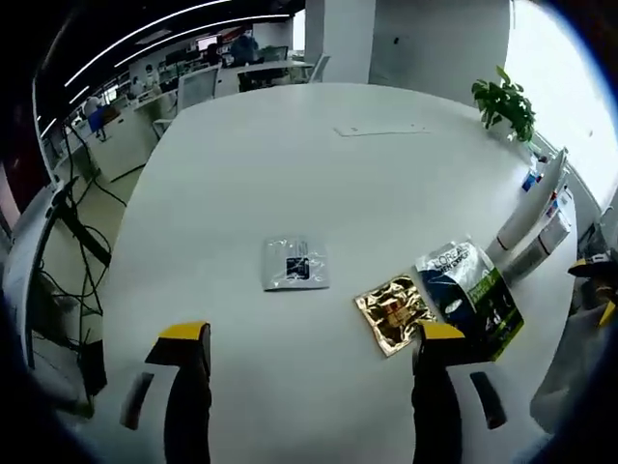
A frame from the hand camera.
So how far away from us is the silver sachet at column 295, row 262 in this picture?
about 20.2 cm
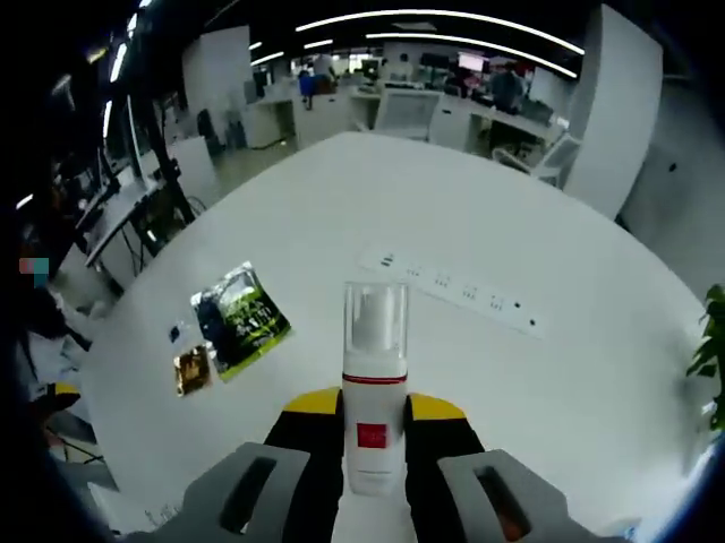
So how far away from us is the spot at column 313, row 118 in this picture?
about 214.7 cm
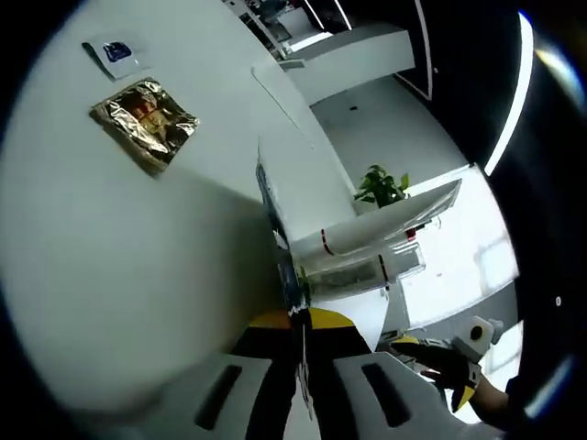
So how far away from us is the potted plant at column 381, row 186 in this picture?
about 95.3 cm
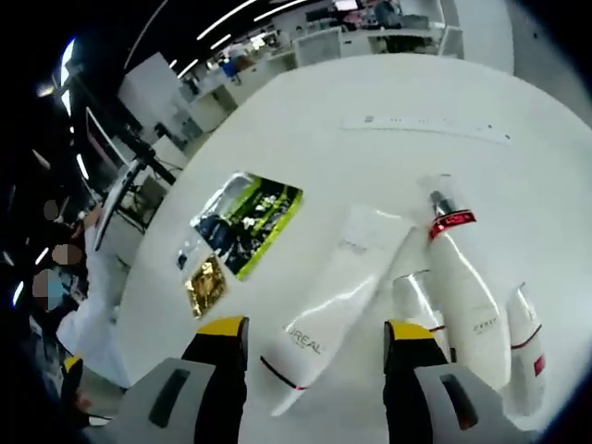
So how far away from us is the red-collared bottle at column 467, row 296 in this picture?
about 8.3 cm
